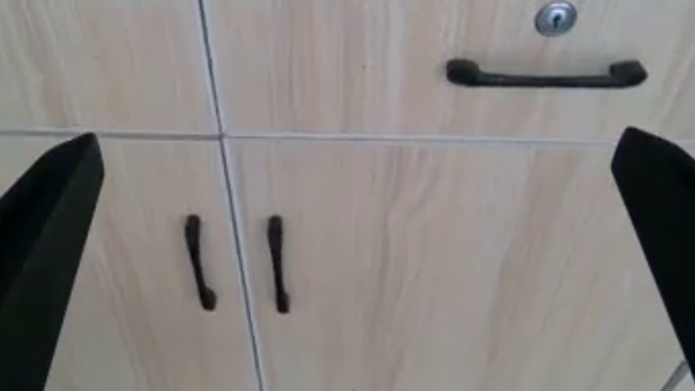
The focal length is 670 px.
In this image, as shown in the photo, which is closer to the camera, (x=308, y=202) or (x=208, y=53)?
(x=208, y=53)

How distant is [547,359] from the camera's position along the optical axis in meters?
0.720

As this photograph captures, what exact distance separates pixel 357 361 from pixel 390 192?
0.271 meters

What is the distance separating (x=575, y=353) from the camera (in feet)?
2.335

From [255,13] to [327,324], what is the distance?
1.193 ft

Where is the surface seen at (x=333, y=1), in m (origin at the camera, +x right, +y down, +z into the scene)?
(-0.009, -0.119, 0.409)

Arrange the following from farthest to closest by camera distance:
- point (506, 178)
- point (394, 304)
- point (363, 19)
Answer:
point (394, 304), point (506, 178), point (363, 19)

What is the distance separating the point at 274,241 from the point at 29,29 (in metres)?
0.249

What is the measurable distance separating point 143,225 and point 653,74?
1.339 feet

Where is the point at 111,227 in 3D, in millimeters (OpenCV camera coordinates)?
(-205, 28, 569)

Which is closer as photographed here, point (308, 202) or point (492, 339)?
point (308, 202)

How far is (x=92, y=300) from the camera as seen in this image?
65.9 centimetres

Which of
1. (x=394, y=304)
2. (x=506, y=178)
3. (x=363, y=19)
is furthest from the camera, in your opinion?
(x=394, y=304)

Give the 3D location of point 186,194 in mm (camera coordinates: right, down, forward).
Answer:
(-131, 0, 535)

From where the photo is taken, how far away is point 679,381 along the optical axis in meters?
0.720

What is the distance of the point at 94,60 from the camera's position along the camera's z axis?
0.437 metres

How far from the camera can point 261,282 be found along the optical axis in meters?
0.626

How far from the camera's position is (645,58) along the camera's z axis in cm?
44.5

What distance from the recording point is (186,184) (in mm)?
527

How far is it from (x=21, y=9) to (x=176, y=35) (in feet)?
0.321

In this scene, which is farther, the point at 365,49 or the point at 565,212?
the point at 565,212

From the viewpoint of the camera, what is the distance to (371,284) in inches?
24.57

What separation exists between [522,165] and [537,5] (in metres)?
0.136
